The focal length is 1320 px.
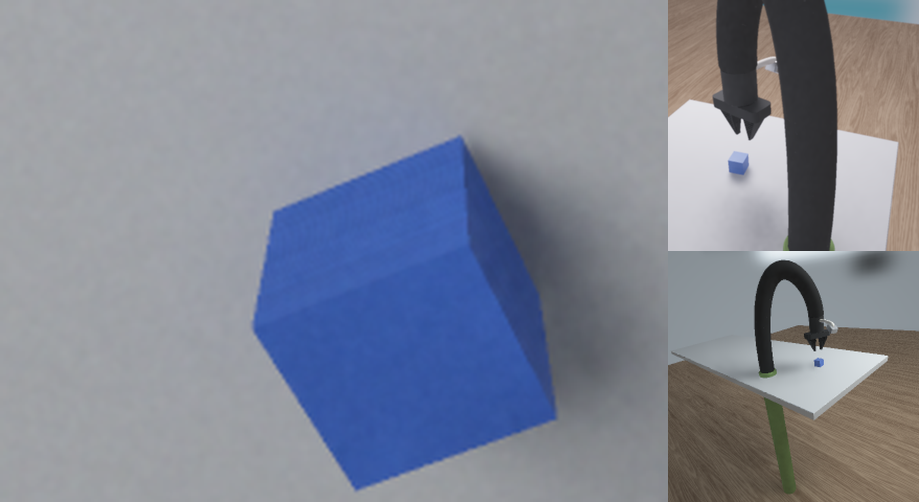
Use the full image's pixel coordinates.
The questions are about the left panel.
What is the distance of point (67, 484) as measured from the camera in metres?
0.261

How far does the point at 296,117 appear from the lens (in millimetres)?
217

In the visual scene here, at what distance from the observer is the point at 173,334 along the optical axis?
24.2 cm

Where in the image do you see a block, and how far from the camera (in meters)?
(406, 318), 0.195 meters

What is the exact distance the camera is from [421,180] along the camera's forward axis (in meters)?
0.211

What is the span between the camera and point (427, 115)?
216mm

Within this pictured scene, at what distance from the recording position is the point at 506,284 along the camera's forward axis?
205 millimetres
